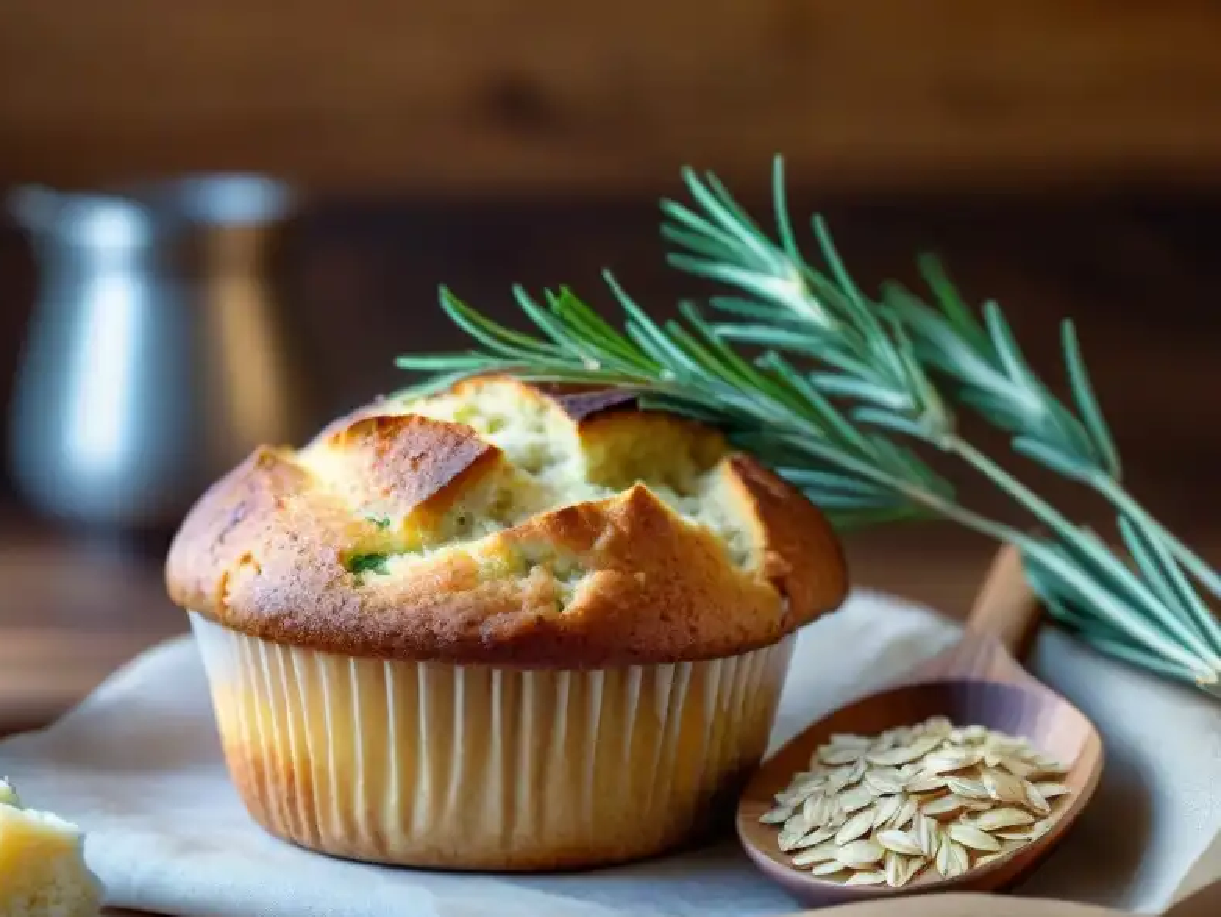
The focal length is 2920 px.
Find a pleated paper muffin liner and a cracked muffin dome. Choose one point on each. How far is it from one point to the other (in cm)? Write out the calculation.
Pleated paper muffin liner: pixel (489, 750), depth ≈ 36.4 cm
Cracked muffin dome: pixel (506, 535), depth ≈ 35.7 cm
Gap in the image plane ≈ 2.7 cm
Depth gap = 36.4 - 35.7 = 0.7 cm
Straight-line distance = √(gap in the image plane² + depth gap²) = √(2.7² + 0.7²) = 2.8 cm
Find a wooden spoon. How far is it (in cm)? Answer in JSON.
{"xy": [965, 703], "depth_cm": 38.9}
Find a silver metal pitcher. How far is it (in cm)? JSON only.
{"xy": [155, 344], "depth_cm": 54.7}
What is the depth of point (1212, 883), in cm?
33.8
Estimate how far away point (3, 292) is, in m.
0.614
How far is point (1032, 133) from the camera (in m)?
0.592
